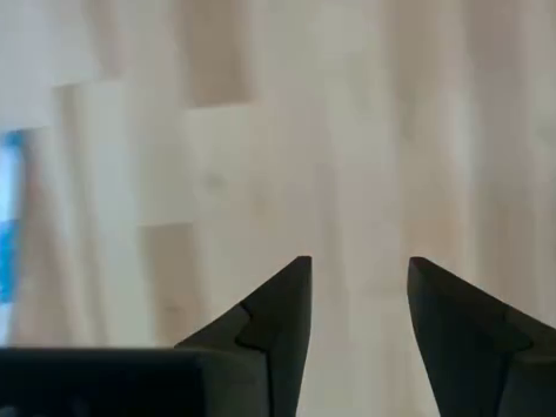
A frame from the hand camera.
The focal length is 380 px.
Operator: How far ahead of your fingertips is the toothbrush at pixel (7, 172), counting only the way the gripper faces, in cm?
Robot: 15.1
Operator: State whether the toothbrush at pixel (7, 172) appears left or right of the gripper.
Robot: left
